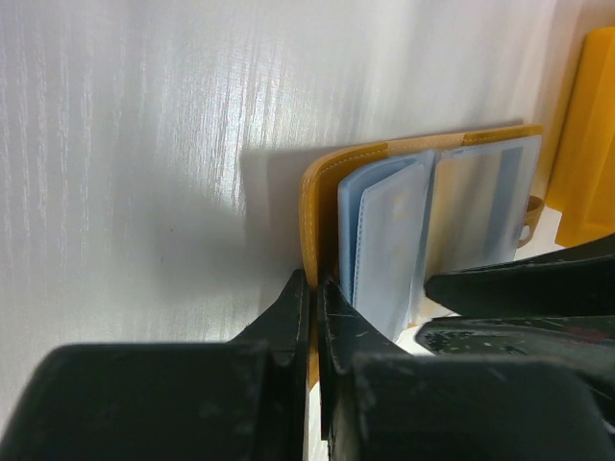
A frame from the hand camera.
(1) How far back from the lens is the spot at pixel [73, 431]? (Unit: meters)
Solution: It's about 0.030 m away.
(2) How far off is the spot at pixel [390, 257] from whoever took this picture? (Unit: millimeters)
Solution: About 152 mm.
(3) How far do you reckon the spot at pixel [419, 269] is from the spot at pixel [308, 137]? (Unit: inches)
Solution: Somewhere around 3.5 in.
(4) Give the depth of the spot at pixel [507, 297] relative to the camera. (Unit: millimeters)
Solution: The spot at pixel [507, 297] sits about 172 mm away.
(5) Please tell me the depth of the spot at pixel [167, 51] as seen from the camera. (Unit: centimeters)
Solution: The depth is 9.5 cm.
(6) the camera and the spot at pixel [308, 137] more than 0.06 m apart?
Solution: Yes.
